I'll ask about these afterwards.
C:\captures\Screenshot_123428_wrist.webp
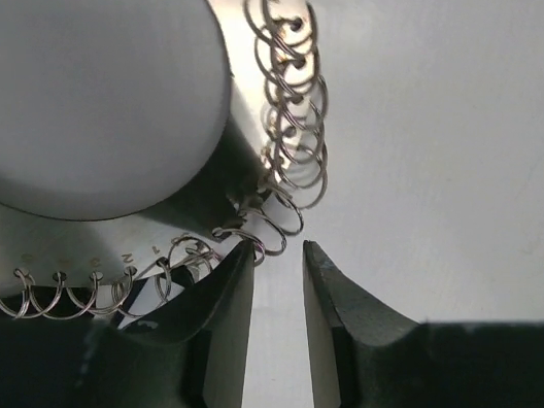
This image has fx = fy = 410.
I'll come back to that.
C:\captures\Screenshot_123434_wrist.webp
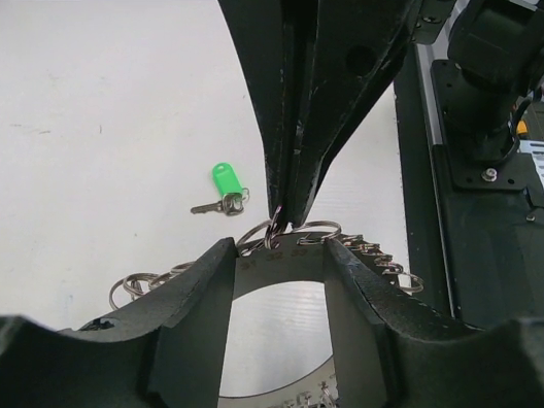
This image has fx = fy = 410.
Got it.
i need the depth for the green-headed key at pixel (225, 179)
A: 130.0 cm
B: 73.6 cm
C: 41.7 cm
C
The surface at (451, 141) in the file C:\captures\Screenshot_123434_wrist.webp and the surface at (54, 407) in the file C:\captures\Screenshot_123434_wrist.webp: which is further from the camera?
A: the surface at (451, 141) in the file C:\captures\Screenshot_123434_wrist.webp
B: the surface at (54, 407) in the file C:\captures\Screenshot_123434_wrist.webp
A
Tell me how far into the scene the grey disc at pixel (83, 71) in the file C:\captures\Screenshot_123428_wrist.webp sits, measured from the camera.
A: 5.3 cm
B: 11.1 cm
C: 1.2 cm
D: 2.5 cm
B
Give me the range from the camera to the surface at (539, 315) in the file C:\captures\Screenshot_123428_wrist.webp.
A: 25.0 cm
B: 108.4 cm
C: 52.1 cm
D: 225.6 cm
A
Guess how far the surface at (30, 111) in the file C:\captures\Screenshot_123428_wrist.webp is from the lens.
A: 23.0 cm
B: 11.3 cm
B
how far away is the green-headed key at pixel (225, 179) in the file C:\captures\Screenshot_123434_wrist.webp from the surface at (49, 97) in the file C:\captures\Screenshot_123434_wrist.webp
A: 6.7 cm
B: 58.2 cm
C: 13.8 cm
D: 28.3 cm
D
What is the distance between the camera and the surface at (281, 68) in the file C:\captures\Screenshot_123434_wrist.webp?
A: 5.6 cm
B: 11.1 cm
B
